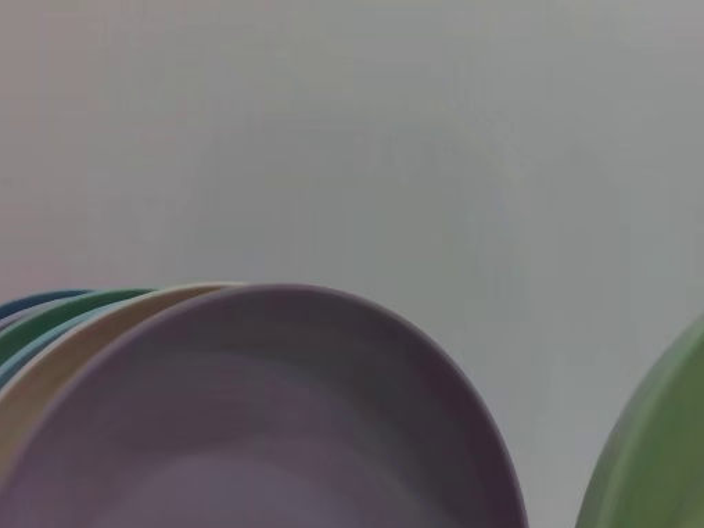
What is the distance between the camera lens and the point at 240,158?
499 mm

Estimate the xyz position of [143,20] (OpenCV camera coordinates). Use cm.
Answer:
(-11.7, -13.7, 47.4)

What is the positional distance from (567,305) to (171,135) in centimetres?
28.3

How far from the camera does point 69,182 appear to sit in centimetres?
45.7

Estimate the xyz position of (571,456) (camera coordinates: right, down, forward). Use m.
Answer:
(0.146, 0.129, 0.569)

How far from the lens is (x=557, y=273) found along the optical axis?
22.49 inches

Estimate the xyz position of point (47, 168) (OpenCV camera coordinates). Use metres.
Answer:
(-0.162, -0.051, 0.452)

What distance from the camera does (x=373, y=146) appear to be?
1.738ft

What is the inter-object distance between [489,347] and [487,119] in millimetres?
150

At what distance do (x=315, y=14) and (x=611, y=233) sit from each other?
25.1cm

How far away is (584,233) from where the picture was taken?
58.0 centimetres

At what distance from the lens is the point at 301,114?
0.513 m

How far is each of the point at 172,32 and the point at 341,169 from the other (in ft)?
0.417

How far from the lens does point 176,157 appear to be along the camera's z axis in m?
0.483

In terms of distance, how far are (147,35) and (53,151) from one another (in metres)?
0.085

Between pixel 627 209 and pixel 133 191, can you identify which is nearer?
pixel 133 191

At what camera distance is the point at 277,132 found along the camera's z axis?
50.7cm

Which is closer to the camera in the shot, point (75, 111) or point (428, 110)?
point (75, 111)

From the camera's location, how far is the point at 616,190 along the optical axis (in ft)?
1.939

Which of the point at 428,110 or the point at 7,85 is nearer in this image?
the point at 7,85

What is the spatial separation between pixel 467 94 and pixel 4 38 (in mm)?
281
